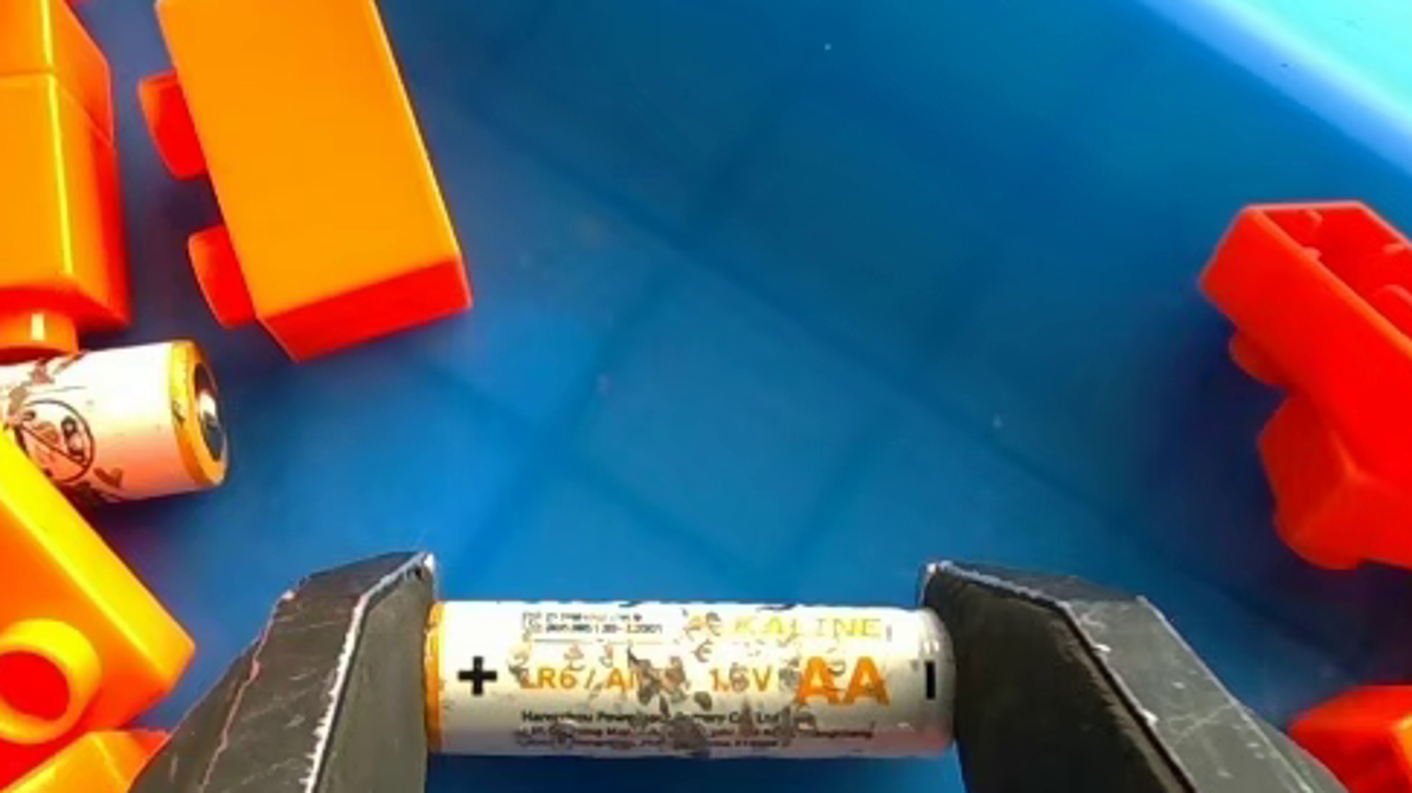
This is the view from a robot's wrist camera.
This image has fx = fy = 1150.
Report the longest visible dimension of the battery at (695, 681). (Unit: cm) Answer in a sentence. The longest side of the battery at (695, 681) is approximately 4.8 cm.
